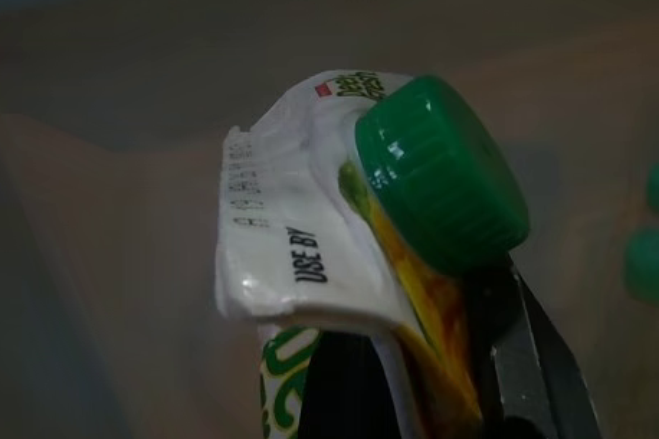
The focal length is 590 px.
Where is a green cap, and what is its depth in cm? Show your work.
Pixel: (442, 182)
Edge pixels: (388, 96), (493, 260)
Span in pixels = sqrt((493 - 388)^2 + (260 - 96)^2) = 195 px
Physical span: about 2.4 cm
Distance from the camera = focal length * physical span / span in pixels = 590 * 2.4 / 195 = 7.3 cm
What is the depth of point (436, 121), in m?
0.069
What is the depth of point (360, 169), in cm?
7.1
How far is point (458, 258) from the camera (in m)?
0.072
